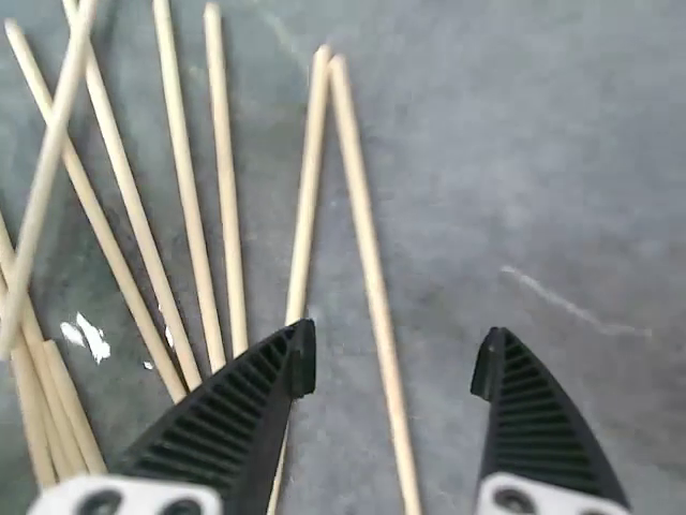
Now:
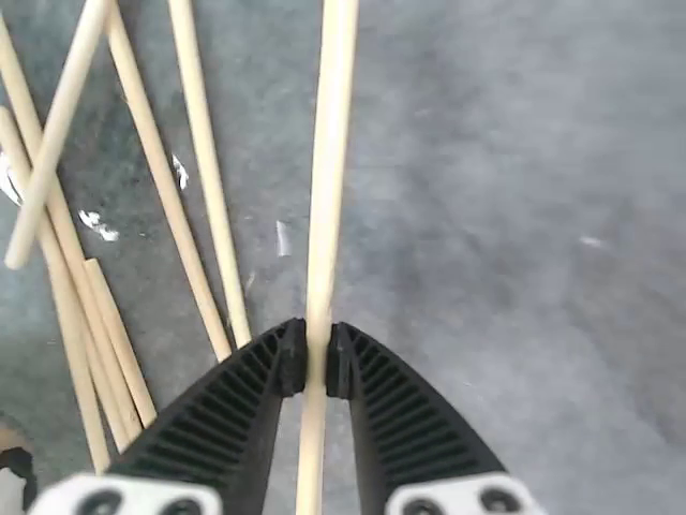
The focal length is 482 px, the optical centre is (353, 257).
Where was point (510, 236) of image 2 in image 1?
[419, 265]
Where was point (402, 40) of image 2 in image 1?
[292, 116]
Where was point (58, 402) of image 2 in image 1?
[25, 489]
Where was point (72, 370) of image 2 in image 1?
[34, 450]
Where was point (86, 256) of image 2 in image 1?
[44, 338]
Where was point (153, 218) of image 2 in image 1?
[101, 294]
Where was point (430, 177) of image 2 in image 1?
[337, 223]
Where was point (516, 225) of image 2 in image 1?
[421, 254]
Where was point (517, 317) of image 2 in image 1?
[443, 340]
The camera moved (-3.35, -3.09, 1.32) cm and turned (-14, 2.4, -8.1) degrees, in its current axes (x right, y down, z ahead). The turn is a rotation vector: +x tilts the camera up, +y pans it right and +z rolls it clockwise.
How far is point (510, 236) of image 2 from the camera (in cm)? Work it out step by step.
Match in image 1: (419, 265)
Lens distortion: small
Corrected for the turn = (419, 265) rotated by (14, -2.4, 8.1) degrees = (406, 154)
Disparity in x = 406 - 510 = -104 px
Pixels from centre = 406 - 353 = 53 px
Depth = (focal length * move right - pixels from centre * move ahead) / disparity = (482 * (-3.35) - 53 * 1.32) / (-104) = (-1614.7 - 69.96) / (-104) = -1684.66 / (-104) = 16.2 cm
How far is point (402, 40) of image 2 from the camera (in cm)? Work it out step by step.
Match in image 1: (292, 116)
Lens distortion: small
Corrected for the turn = (292, 116) rotated by (14, -2.4, 8.1) degrees = (295, -36)
Disparity in x = 295 - 402 = -107 px
Pixels from centre = 295 - 353 = -58 px
Depth = (focal length * move right - pixels from centre * move ahead) / disparity = (482 * (-3.35) - (-58) * 1.32) / (-107) = (-1614.7 - (-76.56)) / (-107) = -1538.14 / (-107) = 14.4 cm
